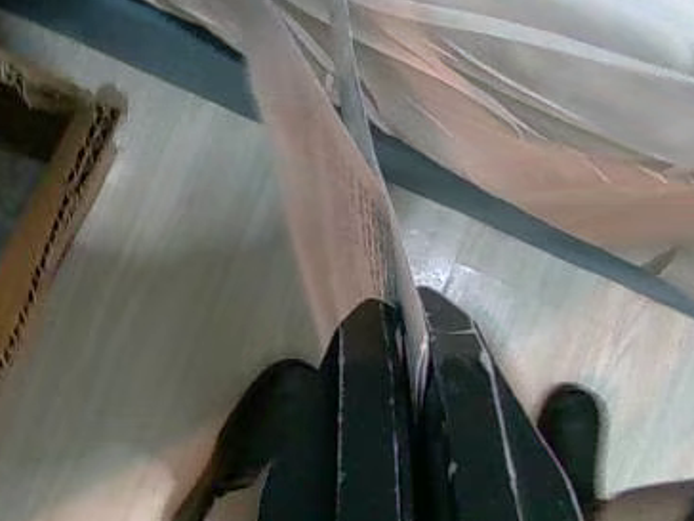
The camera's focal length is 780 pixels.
Of the two, the point at [672, 239] and the point at [628, 63], which is closest to the camera? Answer in JSON. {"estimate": "point at [628, 63]"}
Could you estimate how far the point at [227, 113] is from the camera (inches)? Answer in JSON. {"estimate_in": 24.6}
What is the Euclidean distance between the point at [145, 151] and the point at [449, 218] (inches)? Answer in JSON. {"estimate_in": 10.2}
How far does the point at [628, 63] sit from the point at [672, 239] (inches)? Answer in JSON. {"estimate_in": 7.0}
If I'm looking through this camera, how far away is the point at [145, 151] (inches)? Answer in JSON. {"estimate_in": 24.3}
Could you estimate how far the point at [590, 342] is from the camera (inches)? Answer in JSON. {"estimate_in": 27.7}
